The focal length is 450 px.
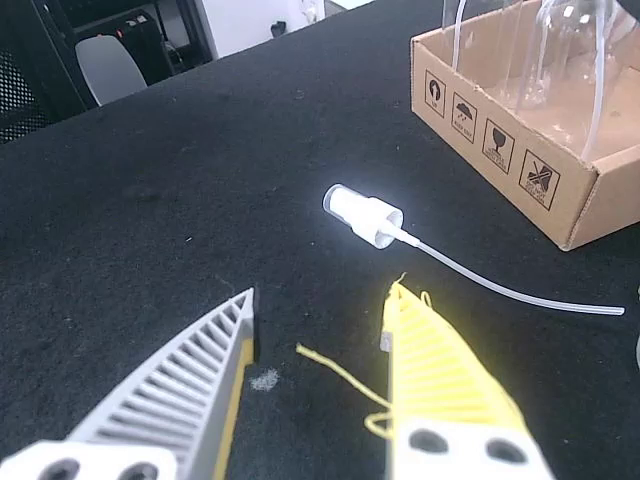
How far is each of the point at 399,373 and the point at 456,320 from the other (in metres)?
0.110

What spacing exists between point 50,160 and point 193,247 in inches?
6.74

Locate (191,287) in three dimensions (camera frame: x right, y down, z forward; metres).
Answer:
(-0.061, 0.027, 0.232)

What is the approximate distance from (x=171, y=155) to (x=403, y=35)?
0.221 meters

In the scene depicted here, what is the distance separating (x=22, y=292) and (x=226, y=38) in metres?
1.439

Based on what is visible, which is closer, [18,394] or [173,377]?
[173,377]

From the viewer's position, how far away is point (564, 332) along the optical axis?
0.622 ft

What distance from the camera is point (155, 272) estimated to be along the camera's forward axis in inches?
9.53

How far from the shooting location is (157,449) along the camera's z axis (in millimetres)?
70

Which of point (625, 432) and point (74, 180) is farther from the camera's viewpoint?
point (74, 180)

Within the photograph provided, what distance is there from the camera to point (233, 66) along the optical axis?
0.401 meters

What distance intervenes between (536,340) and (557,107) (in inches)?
6.65

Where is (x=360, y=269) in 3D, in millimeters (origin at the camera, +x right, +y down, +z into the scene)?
(25, 18, 226)

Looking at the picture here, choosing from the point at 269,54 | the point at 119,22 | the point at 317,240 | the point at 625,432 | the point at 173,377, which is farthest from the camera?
the point at 119,22

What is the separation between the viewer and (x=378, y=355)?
0.196 meters

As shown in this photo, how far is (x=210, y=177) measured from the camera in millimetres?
292

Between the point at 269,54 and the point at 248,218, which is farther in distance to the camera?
the point at 269,54

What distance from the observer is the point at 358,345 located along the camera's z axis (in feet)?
0.658

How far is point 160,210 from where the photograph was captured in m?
0.275

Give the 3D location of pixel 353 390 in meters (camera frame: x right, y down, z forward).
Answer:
(0.018, 0.065, 0.188)

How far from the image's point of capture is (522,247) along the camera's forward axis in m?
0.221

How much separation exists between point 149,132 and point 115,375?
0.658 ft

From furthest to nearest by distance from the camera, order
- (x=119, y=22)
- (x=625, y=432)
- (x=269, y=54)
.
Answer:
(x=119, y=22) → (x=269, y=54) → (x=625, y=432)
